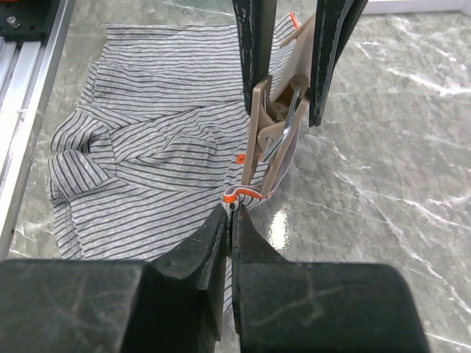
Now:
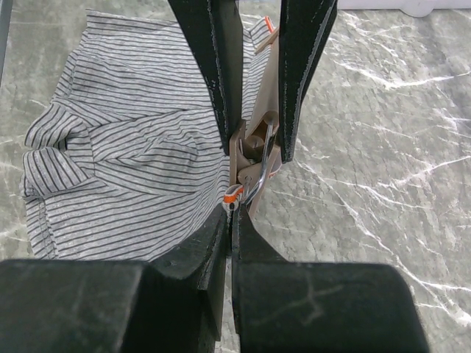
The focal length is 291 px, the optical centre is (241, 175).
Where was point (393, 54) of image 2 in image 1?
[450, 58]
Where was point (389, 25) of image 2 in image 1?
[446, 27]
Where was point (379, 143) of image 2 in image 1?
[431, 155]
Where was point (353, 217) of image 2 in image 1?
[397, 236]
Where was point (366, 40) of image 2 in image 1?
[417, 44]
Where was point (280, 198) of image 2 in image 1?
[311, 210]
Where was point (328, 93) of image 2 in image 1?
[372, 100]
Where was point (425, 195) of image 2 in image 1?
out of view
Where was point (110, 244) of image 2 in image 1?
[133, 242]
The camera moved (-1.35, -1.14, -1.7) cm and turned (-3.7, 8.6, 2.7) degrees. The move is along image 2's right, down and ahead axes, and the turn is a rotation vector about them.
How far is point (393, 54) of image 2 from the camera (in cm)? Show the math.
Same point in image 1: (450, 58)
Lens distortion: small
Corrected for the turn = (450, 58) rotated by (3.7, -8.6, -2.7) degrees = (389, 39)
Disparity in y = 39 - 54 = -15 px
Pixels from centre = 39 - 175 = -136 px
Depth = (focal length * move down - pixels from centre * move ahead) / disparity = (291 * (-1.14) - (-136) * (-1.7)) / (-15) = (-331.74 - 231.2) / (-15) = -562.94 / (-15) = 37.5 cm
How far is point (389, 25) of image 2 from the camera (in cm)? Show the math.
Same point in image 1: (446, 27)
Lens distortion: small
Corrected for the turn = (446, 27) rotated by (3.7, -8.6, -2.7) degrees = (385, 9)
Disparity in y = 9 - 25 = -16 px
Pixels from centre = 9 - 175 = -166 px
Depth = (focal length * move down - pixels from centre * move ahead) / disparity = (291 * (-1.14) - (-166) * (-1.7)) / (-16) = (-331.74 - 282.2) / (-16) = -613.94 / (-16) = 38.4 cm
